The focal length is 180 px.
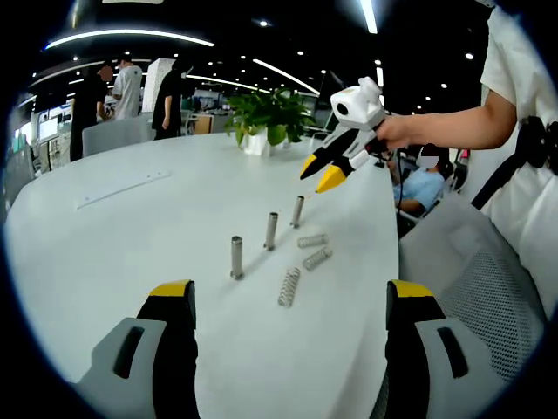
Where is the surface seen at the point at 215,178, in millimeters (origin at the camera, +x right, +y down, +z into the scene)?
(-187, -69, 457)

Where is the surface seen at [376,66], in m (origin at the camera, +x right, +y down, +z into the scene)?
(2.122, -3.284, 3.103)

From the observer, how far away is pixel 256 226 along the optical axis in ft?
1.007

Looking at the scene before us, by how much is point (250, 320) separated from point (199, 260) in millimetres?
105

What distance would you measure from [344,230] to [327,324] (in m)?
0.209

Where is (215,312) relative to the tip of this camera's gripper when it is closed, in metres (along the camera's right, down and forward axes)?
(-0.076, 0.051, 0.040)

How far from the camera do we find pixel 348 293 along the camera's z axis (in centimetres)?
20.7

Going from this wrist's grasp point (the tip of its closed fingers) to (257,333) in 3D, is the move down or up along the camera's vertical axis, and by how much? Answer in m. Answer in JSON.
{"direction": "down", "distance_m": 0.066}

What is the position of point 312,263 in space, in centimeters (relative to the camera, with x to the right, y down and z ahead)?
(3.4, 7.9, 24.0)

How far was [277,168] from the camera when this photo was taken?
24.54 inches

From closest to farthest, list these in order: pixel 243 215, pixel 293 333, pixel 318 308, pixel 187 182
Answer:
pixel 293 333 → pixel 318 308 → pixel 243 215 → pixel 187 182

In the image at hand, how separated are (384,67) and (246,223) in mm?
4825

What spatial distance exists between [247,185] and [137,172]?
1.150ft

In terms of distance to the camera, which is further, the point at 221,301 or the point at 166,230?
the point at 166,230

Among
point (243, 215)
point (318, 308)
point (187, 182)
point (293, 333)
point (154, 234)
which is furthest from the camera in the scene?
point (187, 182)

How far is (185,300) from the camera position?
0.246 feet

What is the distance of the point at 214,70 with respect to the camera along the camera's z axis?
180.35 inches

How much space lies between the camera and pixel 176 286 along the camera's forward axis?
84mm

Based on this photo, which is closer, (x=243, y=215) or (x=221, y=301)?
(x=221, y=301)

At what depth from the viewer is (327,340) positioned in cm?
14.7

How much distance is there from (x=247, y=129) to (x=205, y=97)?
5906 millimetres

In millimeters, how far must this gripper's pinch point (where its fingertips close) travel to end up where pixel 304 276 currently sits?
117

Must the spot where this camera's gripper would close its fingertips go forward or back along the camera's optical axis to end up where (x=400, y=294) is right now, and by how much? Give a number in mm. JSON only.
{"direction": "back", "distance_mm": 37}

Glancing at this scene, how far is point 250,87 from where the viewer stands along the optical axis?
208.08 inches

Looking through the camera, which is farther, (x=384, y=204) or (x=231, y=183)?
(x=384, y=204)

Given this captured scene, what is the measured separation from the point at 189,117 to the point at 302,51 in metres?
3.207

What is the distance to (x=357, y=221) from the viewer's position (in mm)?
385
